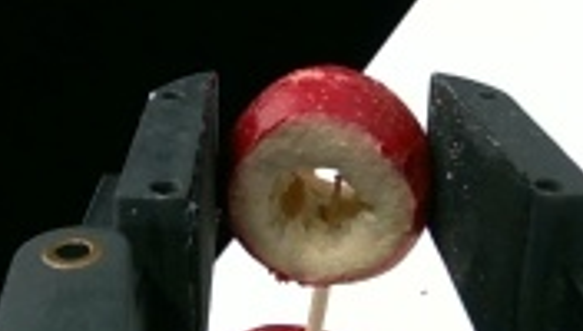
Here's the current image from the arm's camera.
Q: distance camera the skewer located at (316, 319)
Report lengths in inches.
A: 5.3 inches
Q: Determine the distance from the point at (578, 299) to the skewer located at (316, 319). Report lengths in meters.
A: 0.067 meters
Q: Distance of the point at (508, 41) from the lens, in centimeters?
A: 43.4 centimeters
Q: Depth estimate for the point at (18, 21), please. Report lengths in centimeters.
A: 110.5 centimeters
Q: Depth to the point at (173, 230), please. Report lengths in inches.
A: 2.9 inches
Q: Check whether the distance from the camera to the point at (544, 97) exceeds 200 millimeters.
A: yes
